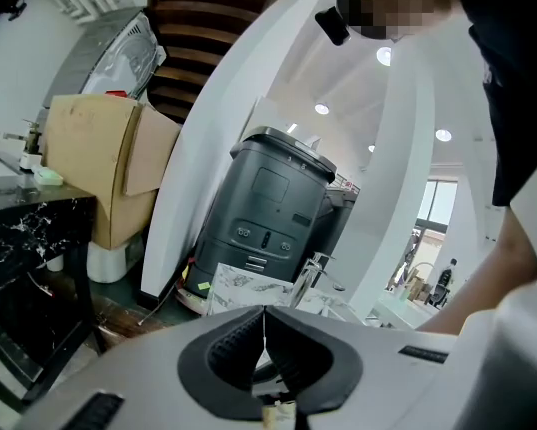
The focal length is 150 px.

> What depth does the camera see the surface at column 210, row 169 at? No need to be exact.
It's about 888 mm away.
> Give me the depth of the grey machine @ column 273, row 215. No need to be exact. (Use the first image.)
The depth is 717 mm.
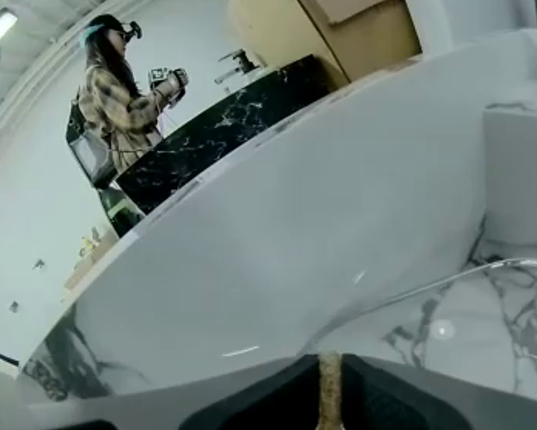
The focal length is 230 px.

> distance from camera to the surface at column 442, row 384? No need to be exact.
Somewhere near 53 mm.
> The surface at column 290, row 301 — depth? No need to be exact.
Looks like 112 mm.
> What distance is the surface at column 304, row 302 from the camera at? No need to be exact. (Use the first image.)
That's 424 mm.
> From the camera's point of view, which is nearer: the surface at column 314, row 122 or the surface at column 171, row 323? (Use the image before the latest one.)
That would be the surface at column 171, row 323.
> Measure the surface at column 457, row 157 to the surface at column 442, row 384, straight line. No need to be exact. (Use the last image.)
Around 122 mm.
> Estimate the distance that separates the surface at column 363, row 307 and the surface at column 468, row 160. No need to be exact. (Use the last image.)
Around 116 mm, point to point.
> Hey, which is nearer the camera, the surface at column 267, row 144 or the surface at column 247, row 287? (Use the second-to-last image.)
I'd say the surface at column 247, row 287.
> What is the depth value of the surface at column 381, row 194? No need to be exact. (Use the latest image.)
That's 104 mm.
